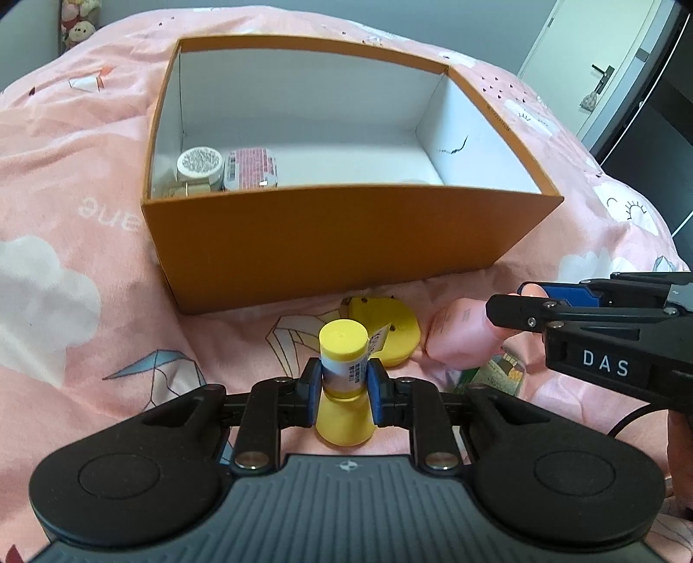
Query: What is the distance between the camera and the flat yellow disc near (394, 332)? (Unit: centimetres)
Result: 23.4cm.
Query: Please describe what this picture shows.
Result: A black gripper is positioned around a small yellow-capped container on a pink patterned cloth, with other small items and an open orange-brown box with a white interior nearby, while part of a second gripper marked "DAS" appears at the right.
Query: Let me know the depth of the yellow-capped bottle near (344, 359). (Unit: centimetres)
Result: 13.3cm.
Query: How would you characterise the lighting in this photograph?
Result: Bright and fairly even
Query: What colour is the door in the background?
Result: White
